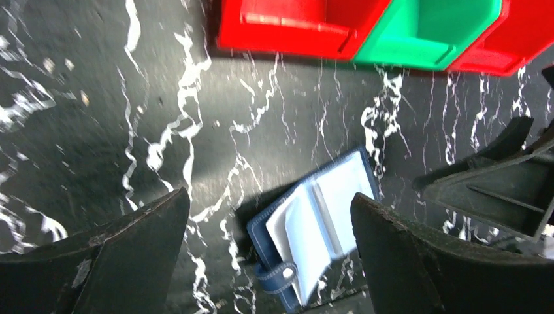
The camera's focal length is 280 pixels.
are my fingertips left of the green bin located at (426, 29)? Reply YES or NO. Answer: YES
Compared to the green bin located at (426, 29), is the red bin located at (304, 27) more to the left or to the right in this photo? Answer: left
